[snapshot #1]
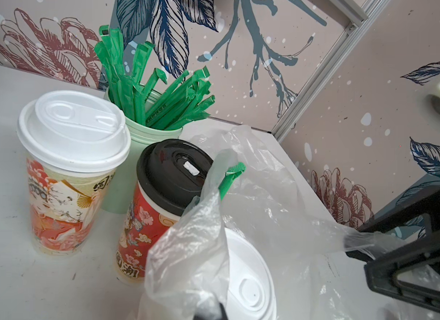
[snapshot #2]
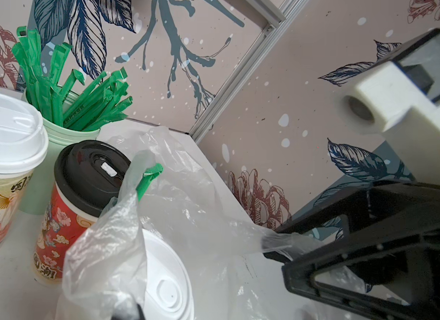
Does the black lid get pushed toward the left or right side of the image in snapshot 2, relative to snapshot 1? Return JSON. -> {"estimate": "left"}
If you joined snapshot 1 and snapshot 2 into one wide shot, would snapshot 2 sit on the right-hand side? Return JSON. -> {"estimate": "yes"}
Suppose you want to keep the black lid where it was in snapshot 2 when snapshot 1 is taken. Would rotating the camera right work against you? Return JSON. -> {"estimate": "no"}
